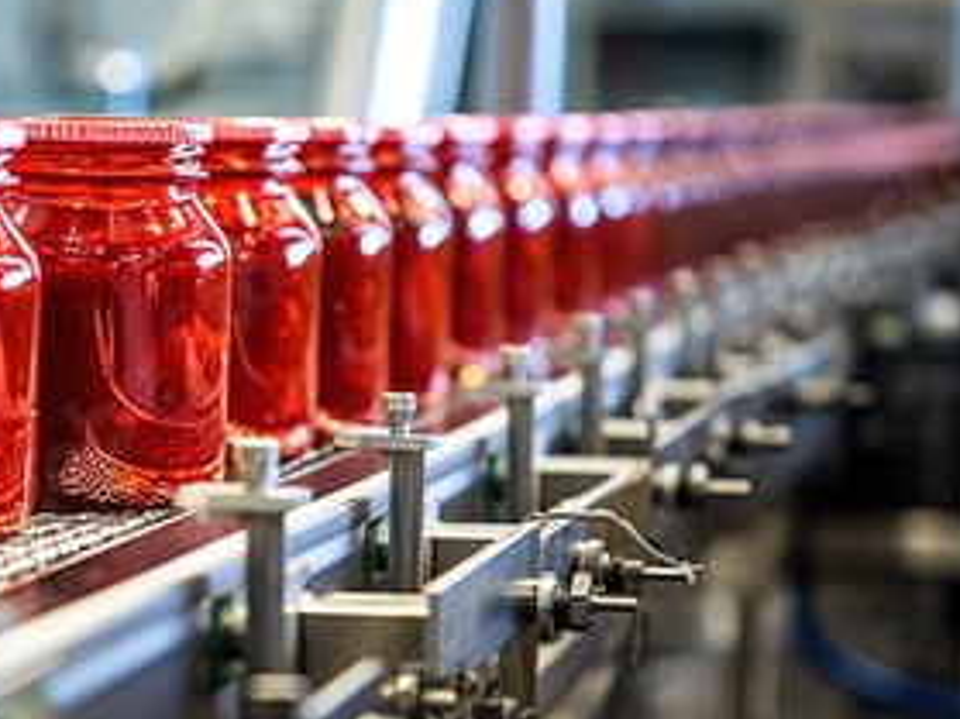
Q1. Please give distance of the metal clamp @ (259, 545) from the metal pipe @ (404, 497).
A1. Straight line: 15.8 centimetres.

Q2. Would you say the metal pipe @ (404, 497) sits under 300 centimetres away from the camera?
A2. Yes.

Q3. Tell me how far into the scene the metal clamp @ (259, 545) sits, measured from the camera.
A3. Depth: 113.8 centimetres.

